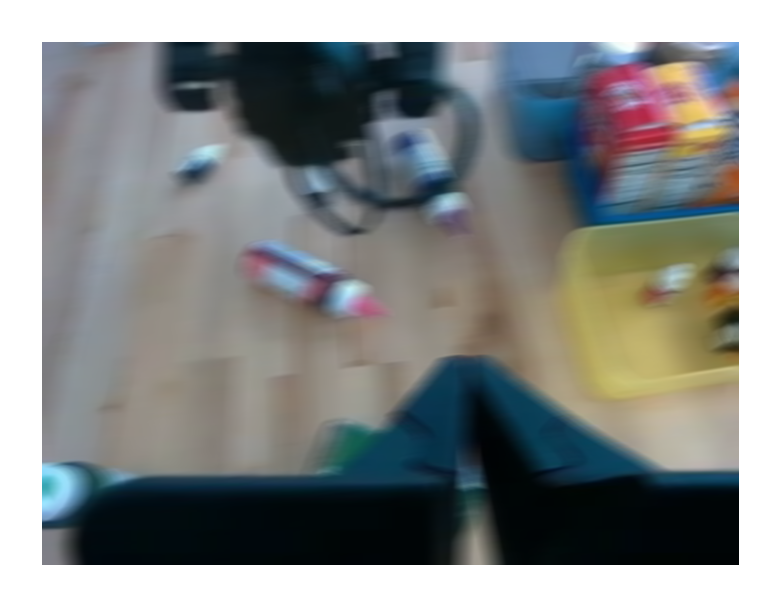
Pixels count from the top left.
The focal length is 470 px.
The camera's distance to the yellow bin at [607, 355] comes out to 31 cm.
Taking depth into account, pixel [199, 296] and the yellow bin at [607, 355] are 33 cm apart.
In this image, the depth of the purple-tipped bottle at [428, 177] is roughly 42 cm.
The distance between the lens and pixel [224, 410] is 37 cm.
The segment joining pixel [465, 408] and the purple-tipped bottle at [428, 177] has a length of 37 cm.
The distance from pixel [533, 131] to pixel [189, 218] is 33 cm.
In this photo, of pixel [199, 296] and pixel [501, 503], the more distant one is pixel [199, 296].
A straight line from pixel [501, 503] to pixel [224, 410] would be 33 cm long.
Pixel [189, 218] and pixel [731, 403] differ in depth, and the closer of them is pixel [731, 403].
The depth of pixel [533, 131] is 43 cm.
